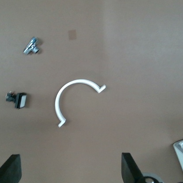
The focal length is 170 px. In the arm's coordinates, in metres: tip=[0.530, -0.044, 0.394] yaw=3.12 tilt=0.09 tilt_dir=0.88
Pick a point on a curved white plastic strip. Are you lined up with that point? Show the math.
Curved white plastic strip: at (62, 91)
Where the gripper would land: (86, 92)
Offset right in the image ≈ -0.078 m
Offset up in the image ≈ 0.004 m
Image right, in the arm's axes = (cos(yaw), sin(yaw)) = (cos(3.12), sin(3.12)) = (-1.000, 0.022)
Image up, in the arm's axes = (-sin(yaw), cos(yaw)) = (-0.022, -1.000)
Move = offset right × image right + offset up × image up = -0.078 × (-1.000, 0.022) + 0.004 × (-0.022, -1.000) = (0.078, -0.006) m
Target = tip + move = (0.530, -0.044) + (0.078, -0.006) = (0.608, -0.050) m
Distance to move = √(0.078² + (-0.006)²) = 0.078 m
Lined up (within 0.02 m)? 0.078 ≥ 0.02, so no
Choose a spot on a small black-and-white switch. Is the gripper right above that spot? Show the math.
Small black-and-white switch: at (18, 99)
Where the gripper would land: (86, 92)
Offset right in the image ≈ -0.214 m
Offset up in the image ≈ -0.016 m
Image right, in the arm's axes = (cos(yaw), sin(yaw)) = (cos(3.12), sin(3.12)) = (-1.000, 0.022)
Image up, in the arm's axes = (-sin(yaw), cos(yaw)) = (-0.022, -1.000)
Move = offset right × image right + offset up × image up = -0.214 × (-1.000, 0.022) + (-0.016) × (-0.022, -1.000) = (0.214, 0.011) m
Target = tip + move = (0.530, -0.044) + (0.214, 0.011) = (0.744, -0.033) m
Distance to move = √(0.214² + 0.011²) = 0.214 m
Lined up (within 0.02 m)? 0.214 ≥ 0.02, so no
